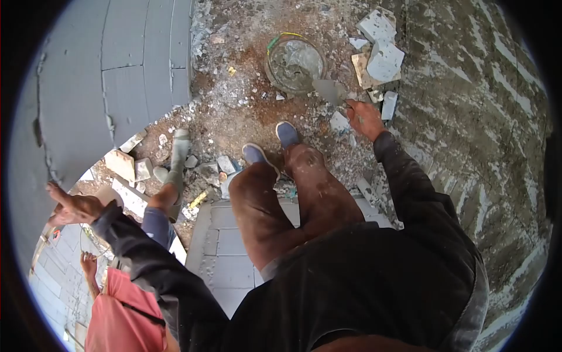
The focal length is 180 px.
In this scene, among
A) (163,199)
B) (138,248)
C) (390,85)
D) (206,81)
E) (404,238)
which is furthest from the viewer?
(390,85)

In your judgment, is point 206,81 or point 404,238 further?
point 206,81

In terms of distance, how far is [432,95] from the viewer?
653 millimetres

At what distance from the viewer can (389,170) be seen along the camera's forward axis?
0.387 metres

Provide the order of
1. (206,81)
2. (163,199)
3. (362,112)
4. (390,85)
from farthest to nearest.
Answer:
(390,85), (206,81), (163,199), (362,112)

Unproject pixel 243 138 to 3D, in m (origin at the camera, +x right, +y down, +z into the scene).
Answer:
(-0.233, -0.230, 1.008)

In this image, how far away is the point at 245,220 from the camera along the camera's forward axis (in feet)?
1.712

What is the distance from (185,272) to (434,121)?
1.199 meters

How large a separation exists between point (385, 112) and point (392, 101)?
12.9 cm

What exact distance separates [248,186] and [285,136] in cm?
51.5

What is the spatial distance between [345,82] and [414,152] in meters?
0.589

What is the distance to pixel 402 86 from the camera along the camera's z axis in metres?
0.867

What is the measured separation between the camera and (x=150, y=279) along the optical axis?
0.720 feet

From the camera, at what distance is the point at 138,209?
1.020 metres

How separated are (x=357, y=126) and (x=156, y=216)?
0.716 metres

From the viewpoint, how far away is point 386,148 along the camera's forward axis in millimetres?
383

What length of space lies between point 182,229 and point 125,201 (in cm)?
54.9

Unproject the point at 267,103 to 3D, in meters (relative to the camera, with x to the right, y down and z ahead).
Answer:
(-0.088, -0.400, 0.912)

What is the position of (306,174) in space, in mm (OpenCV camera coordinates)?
(70, -9, 560)

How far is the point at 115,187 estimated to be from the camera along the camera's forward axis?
89.9 cm

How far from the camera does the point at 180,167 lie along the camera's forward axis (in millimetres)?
864

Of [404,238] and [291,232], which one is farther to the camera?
[291,232]

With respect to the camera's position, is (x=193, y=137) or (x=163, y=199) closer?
(x=163, y=199)
